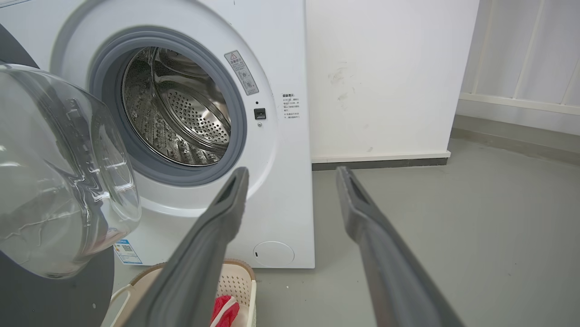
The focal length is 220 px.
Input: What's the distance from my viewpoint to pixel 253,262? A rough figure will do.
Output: That's 64 centimetres.
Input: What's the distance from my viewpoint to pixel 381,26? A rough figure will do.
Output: That's 84 centimetres.
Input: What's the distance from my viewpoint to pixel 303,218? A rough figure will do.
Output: That's 54 centimetres.
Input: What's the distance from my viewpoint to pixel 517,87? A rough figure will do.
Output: That's 118 centimetres.
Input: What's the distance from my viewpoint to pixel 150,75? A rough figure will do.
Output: That's 78 centimetres.
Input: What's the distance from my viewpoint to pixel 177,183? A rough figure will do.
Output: That's 54 centimetres.
